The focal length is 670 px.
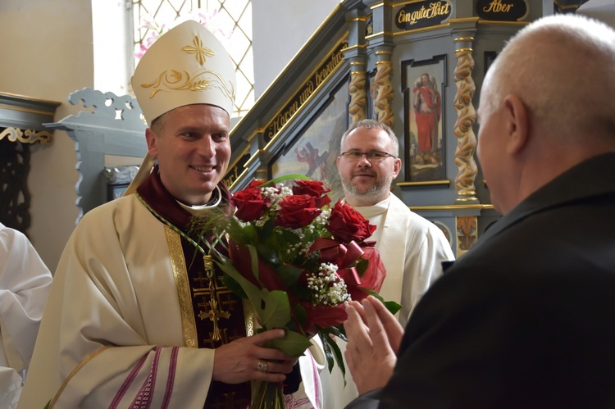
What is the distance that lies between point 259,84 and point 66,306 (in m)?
7.40

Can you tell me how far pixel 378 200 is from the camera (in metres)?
4.00

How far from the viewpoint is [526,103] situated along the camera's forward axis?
1.30 m

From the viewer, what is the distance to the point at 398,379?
120 cm

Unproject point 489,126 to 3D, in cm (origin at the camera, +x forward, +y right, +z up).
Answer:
(139, 38, 16)

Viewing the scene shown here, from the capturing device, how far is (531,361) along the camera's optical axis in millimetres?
1096

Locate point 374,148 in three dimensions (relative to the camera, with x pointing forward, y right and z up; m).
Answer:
(3.97, 0.40, 0.33)

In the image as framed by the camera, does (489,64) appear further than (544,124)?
Yes

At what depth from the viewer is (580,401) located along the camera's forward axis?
1.11 metres

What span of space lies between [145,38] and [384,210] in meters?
8.50

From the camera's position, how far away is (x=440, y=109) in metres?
5.83

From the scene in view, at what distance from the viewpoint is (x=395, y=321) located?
1678mm

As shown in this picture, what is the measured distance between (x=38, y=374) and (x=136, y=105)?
7976 millimetres

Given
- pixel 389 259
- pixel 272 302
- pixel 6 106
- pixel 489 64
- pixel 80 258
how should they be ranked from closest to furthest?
pixel 272 302
pixel 80 258
pixel 389 259
pixel 489 64
pixel 6 106

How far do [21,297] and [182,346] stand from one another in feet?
6.94

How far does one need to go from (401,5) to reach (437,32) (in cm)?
48

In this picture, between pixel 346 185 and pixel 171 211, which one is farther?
pixel 346 185

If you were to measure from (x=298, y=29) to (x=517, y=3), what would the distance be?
12.5 ft

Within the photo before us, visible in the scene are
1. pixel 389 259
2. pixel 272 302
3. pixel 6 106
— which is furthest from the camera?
pixel 6 106

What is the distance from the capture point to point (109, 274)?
232 centimetres

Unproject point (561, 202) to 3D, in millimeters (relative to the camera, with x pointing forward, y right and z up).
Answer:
(1215, 464, 4)

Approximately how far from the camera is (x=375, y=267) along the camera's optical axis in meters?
2.17

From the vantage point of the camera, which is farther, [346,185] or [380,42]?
[380,42]
